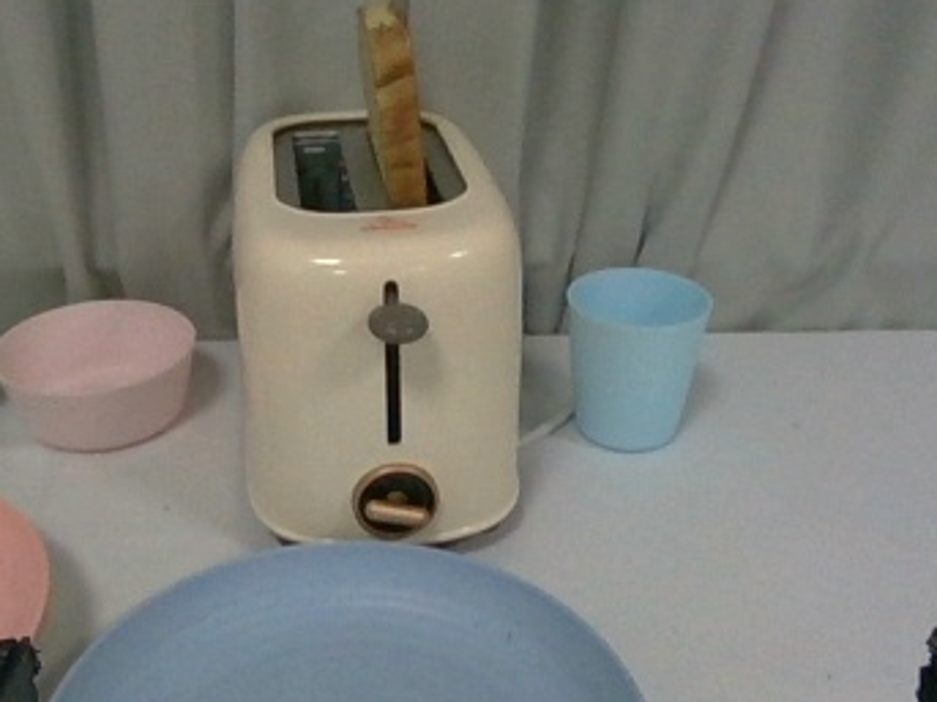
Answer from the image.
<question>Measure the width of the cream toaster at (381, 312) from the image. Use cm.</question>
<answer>approx. 12.6cm</answer>
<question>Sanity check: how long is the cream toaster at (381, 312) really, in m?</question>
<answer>approx. 0.193m</answer>
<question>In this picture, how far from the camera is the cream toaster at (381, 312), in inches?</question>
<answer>approx. 17.5in</answer>
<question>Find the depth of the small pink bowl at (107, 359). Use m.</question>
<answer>approx. 0.674m</answer>
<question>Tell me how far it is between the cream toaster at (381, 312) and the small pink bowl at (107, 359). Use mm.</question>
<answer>approx. 280mm</answer>
